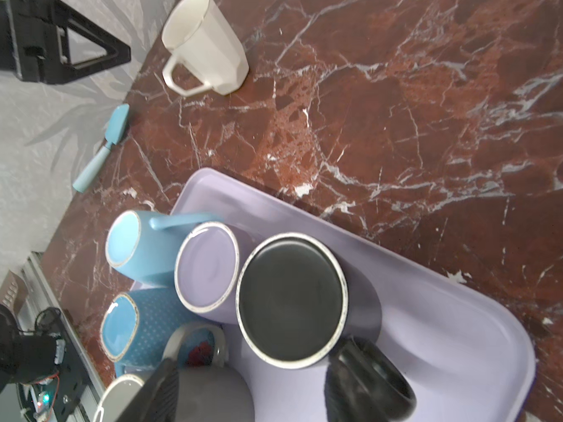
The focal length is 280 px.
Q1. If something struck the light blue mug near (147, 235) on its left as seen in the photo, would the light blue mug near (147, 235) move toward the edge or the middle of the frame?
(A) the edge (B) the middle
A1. B

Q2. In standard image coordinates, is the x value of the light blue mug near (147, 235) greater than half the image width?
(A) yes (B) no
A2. B

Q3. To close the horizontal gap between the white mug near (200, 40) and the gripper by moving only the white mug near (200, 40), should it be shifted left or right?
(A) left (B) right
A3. B

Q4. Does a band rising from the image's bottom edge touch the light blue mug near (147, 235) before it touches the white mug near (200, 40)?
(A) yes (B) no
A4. A

